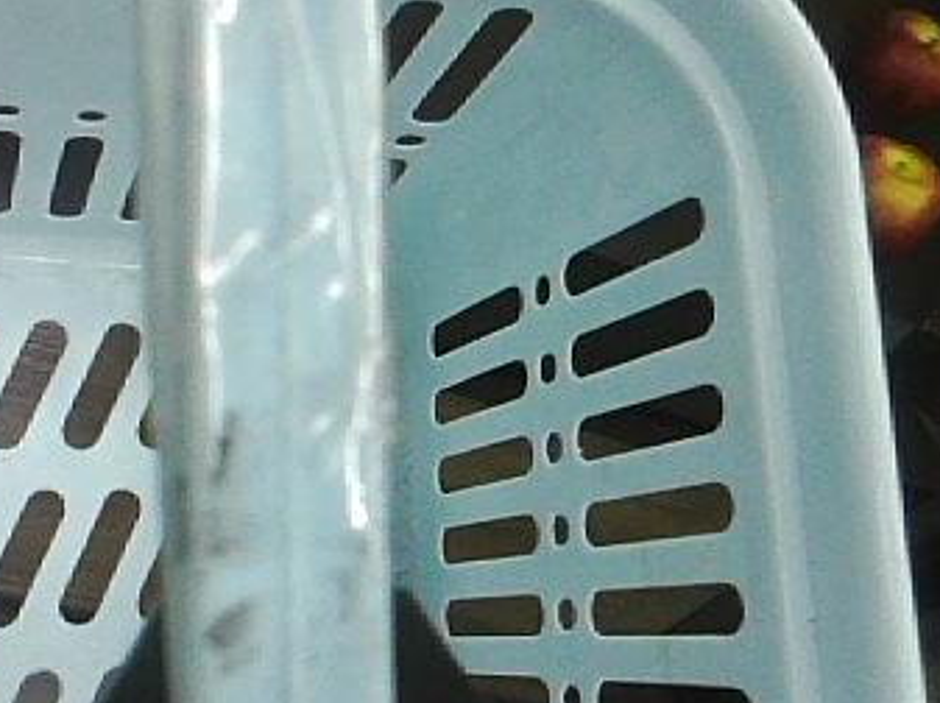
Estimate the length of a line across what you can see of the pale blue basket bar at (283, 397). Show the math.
Physical size ≈ 1.4 cm
Edges: (150, 401), (387, 395)
Apparent size = √((387 - 150)² + (401 - 395)²) = 237 px
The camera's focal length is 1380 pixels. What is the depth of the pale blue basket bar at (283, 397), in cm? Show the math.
Distance = focal length · physical size / apparent size = 1380 · 1.4 / 237 = 8.2 cm
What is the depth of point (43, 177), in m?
0.296
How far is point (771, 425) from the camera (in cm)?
22.0
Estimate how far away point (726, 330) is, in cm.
22.9
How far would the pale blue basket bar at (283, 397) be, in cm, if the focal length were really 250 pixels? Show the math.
Distance = focal length · physical size / apparent size = 250 · 1.4 / 237 = 1.5 cm
